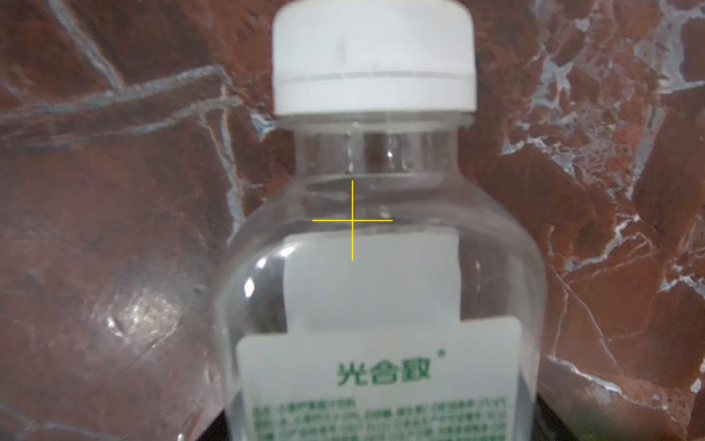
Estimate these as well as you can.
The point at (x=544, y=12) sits 8.9 cm from the camera.
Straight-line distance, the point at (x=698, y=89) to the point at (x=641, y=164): 3.1 cm.
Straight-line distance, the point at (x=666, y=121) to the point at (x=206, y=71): 14.9 cm.
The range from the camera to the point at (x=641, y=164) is 10.4 cm.
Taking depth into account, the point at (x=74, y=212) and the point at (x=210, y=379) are 5.8 cm apart.
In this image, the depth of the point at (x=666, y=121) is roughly 10.0 cm.
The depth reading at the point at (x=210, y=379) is 10.8 cm.
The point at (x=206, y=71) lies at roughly 8.7 cm from the camera.
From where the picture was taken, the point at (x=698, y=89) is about 9.9 cm away.
